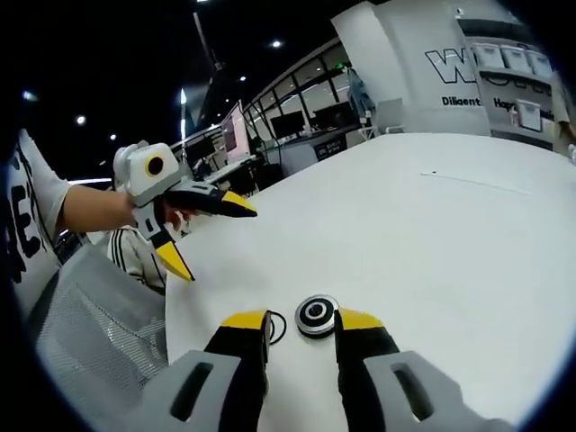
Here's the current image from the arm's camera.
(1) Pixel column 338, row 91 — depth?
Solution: 276.9 centimeters
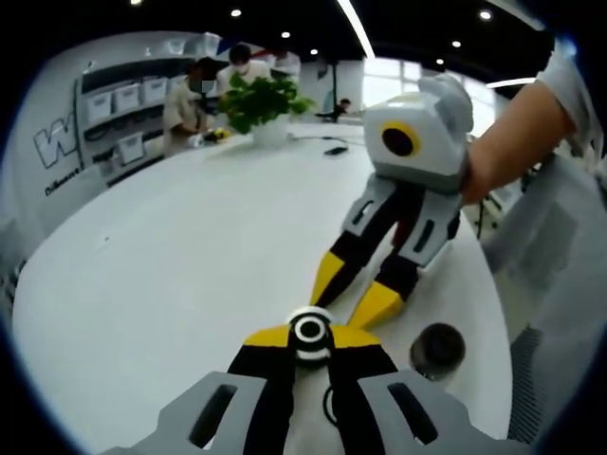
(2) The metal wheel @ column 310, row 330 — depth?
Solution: 12.4 centimeters
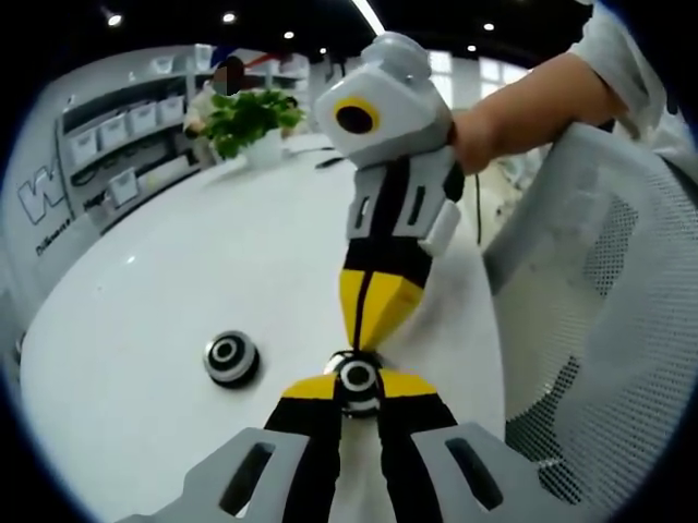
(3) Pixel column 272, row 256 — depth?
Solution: 25.7 centimeters
